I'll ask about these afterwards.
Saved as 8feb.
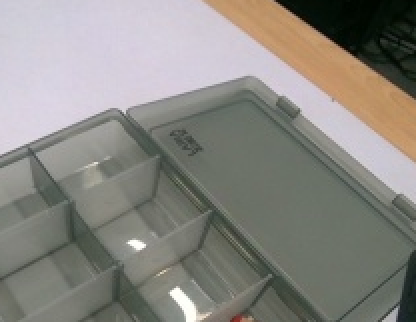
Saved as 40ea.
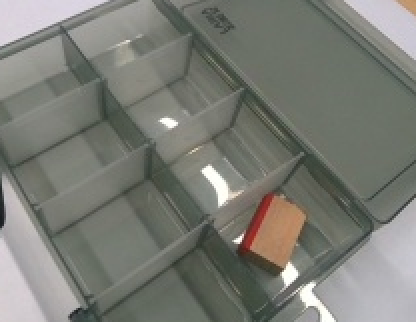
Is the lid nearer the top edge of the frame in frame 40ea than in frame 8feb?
Yes

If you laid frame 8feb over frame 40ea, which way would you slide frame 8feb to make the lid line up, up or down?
Up

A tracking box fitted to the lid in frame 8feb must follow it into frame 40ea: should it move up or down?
Up

